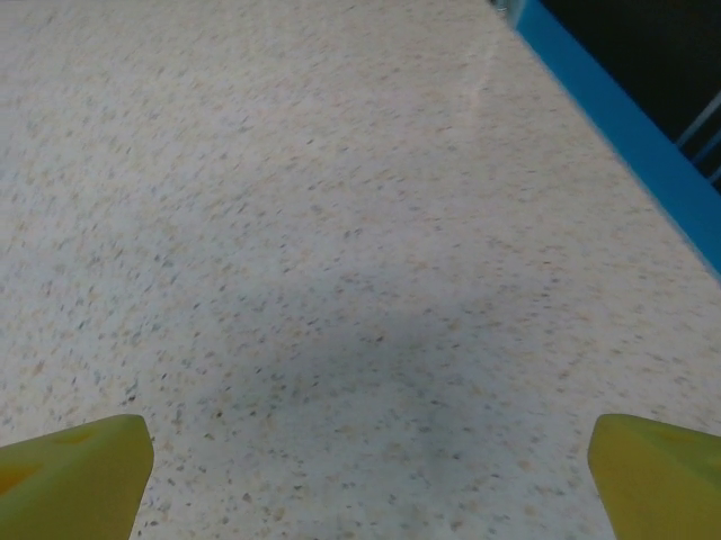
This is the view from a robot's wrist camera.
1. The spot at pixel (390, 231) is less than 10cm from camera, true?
No
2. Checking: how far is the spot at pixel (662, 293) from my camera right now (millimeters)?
Approximately 241mm
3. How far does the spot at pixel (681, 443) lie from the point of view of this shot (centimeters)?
Approximately 7.4cm
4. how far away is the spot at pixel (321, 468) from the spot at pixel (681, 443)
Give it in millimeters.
Approximately 135mm
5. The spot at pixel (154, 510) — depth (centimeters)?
Approximately 16.5cm
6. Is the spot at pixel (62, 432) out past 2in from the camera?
Yes
